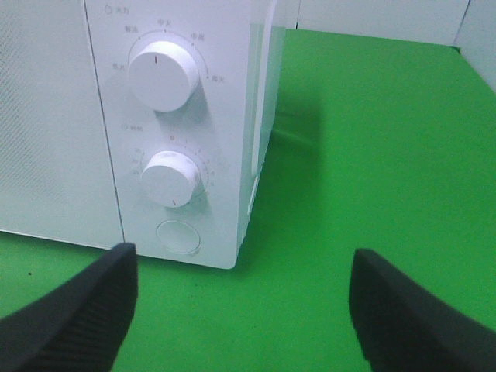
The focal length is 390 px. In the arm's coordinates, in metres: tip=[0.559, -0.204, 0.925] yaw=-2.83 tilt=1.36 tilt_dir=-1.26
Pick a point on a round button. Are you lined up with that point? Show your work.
Round button: pixel (179, 236)
Spot straight below the gripper: below the image
Gap right in the image ≈ -0.048 m
Gap up in the image ≈ 0.141 m
Image right, in the arm's axes = (cos(yaw), sin(yaw)) = (cos(-2.83), sin(-2.83)) = (-0.952, -0.307)
Image up, in the arm's axes = (-sin(yaw), cos(yaw)) = (0.307, -0.952)
Move = gap right × image right + gap up × image up = -0.048 × (-0.952, -0.307) + 0.141 × (0.307, -0.952) = (0.089, -0.119) m
New position = tip + move = (0.559, -0.204) + (0.089, -0.119) = (0.648, -0.323) m
Length of the move = √(0.089² + (-0.119)²) = 0.149 m
Lined up (within 0.02 m)? 0.149 ≥ 0.02, so no
